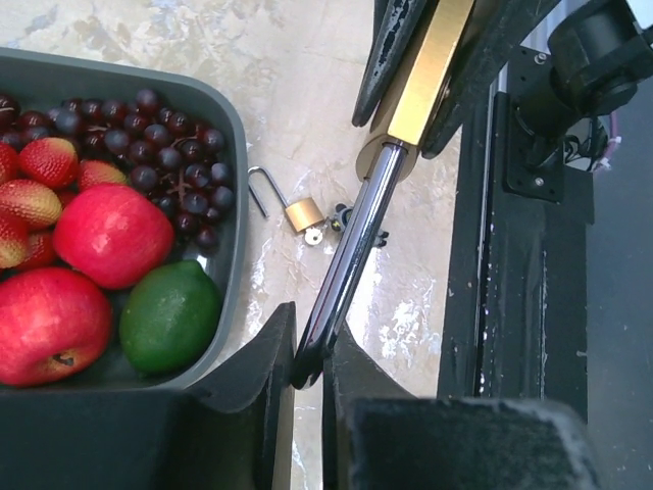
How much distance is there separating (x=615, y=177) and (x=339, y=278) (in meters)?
0.500

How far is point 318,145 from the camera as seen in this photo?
0.406 metres

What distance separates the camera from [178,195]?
1.084 feet

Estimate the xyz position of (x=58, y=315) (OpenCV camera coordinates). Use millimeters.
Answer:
(-176, 43, 252)

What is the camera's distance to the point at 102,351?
0.947ft

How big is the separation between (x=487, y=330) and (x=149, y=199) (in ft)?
1.071

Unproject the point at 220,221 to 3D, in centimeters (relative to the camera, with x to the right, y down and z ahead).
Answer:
(-9.6, -2.3, 34.1)

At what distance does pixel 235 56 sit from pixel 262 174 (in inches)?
5.38

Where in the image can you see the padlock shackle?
(273, 186)

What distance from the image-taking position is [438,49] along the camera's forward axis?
3.84 inches

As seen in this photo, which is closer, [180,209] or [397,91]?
[397,91]

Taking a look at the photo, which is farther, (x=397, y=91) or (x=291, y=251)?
(x=291, y=251)

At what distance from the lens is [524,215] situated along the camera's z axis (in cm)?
42.8

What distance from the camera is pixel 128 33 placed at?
0.396 metres

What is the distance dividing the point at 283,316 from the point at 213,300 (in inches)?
7.10

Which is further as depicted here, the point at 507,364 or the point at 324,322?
the point at 507,364

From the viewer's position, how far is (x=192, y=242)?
0.342 meters

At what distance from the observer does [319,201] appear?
390 mm
